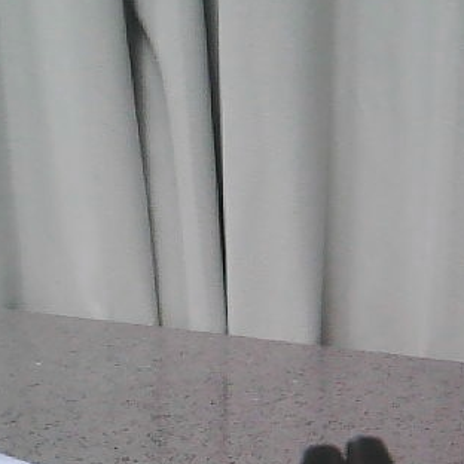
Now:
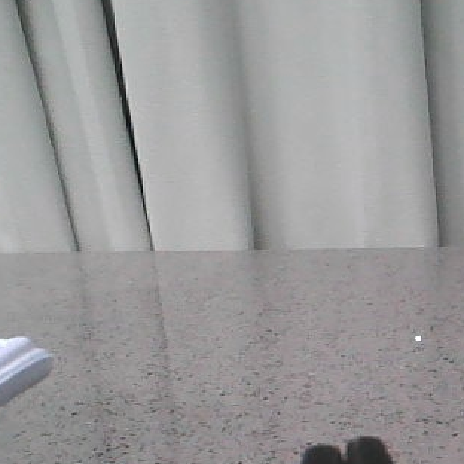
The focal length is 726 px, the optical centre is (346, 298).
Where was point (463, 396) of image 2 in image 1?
out of view
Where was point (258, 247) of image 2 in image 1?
[324, 343]
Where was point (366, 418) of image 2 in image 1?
out of view
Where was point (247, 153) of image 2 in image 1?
[325, 257]
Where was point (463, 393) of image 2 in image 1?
out of view
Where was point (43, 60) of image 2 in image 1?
[153, 154]
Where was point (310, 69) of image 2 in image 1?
[392, 190]
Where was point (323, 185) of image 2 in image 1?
[392, 293]
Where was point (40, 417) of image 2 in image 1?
out of view
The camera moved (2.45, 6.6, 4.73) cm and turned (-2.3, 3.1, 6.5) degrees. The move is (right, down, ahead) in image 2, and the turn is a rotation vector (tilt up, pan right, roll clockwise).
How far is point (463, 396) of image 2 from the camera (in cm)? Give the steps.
In image 1: out of view, so can't triangulate
Depth ≈ 37.0 cm
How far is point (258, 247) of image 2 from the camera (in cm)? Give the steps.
In image 1: (324, 343)
Lens distortion: small
Without the rotation = (324, 343) rotated by (2.3, -3.1, -6.5) degrees = (288, 318)
Shift in y = 318 − 247 = 71 px
Pixels from centre = 318 − 298 = 20 px
Depth = (focal length × move down − pixels from centre × move ahead) ÷ shift = (726 × 6.6 − 20 × 4.73) ÷ 71 = (4791.6 − 94.6) ÷ 71 = 4697 ÷ 71 = 66.2 cm
